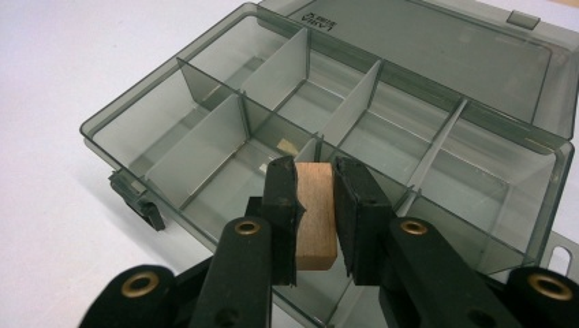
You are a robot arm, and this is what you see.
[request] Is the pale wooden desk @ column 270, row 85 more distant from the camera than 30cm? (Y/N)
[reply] I don't see a pale wooden desk.
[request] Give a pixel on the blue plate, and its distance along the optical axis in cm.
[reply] This photo doesn't show any blue plate.
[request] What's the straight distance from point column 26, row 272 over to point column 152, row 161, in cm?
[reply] about 8.1cm
